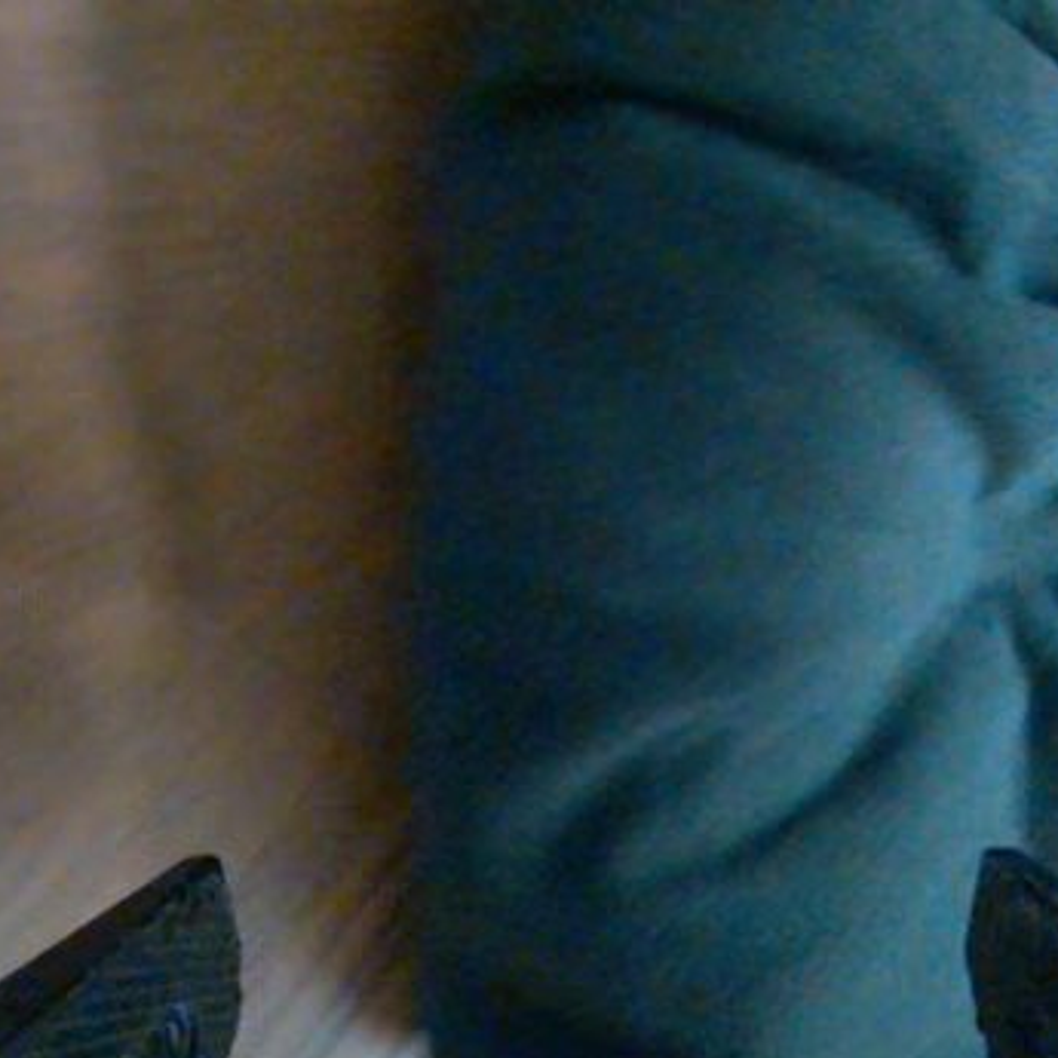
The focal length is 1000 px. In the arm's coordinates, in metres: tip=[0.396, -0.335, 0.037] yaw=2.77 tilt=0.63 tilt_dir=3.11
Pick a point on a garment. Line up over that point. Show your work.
Garment: at (869, 372)
Where the gripper would land: (495, 811)
Offset right in the image ≈ 0.041 m
Offset up in the image ≈ 0.048 m
Image right, in the arm's axes = (cos(yaw), sin(yaw)) = (cos(2.77), sin(2.77)) = (-0.932, 0.363)
Image up, in the arm's axes = (-sin(yaw), cos(yaw)) = (-0.363, -0.932)
Move = offset right · image right + offset up · image up = 0.041 · (-0.932, 0.363) + 0.048 · (-0.363, -0.932) = (-0.056, -0.030) m
New position = tip + move = (0.396, -0.335) + (-0.056, -0.030) = (0.340, -0.365) m
Distance to move = √((-0.056)² + (-0.030)²) = 0.064 m
Lined up already (within 0.02 m)? 0.064 ≥ 0.02, so no
